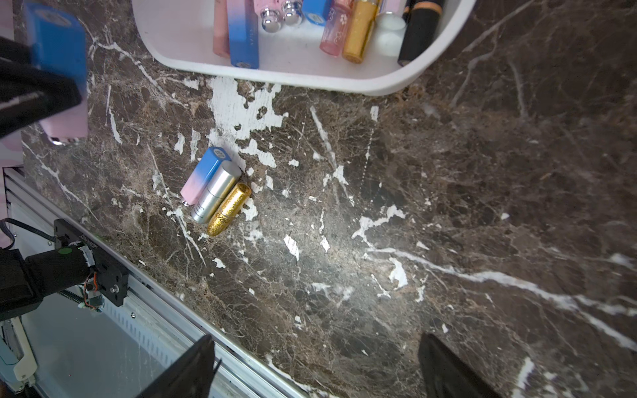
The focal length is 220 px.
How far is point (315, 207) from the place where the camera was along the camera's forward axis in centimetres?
22.0

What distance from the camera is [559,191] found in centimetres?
15.1

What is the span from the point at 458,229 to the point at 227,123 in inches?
9.52

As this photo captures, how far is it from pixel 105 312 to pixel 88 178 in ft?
0.741

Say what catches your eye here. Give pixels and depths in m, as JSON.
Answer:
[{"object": "blue-and-pink square lipstick", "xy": [205, 175], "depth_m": 0.241}, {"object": "gold glitter tube", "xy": [229, 210], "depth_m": 0.241}, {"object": "silver tube", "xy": [217, 193], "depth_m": 0.237}]

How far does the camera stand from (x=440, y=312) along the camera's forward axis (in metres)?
0.192

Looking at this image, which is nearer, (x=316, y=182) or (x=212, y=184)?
(x=316, y=182)

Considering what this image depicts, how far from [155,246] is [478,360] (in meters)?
0.402

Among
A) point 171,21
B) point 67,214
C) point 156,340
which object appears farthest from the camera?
point 67,214

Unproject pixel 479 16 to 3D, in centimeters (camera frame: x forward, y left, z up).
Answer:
(15.2, -11.1, 11.6)

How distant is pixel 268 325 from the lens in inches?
10.56

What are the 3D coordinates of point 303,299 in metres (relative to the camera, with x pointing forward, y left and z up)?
(0.243, 0.014, -0.102)

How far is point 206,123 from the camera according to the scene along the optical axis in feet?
0.835

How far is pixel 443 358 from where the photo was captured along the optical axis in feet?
0.246

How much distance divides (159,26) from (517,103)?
0.935 feet

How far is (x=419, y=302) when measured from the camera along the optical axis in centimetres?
19.8

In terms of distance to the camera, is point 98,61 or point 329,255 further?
point 98,61

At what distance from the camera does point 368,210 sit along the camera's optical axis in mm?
201
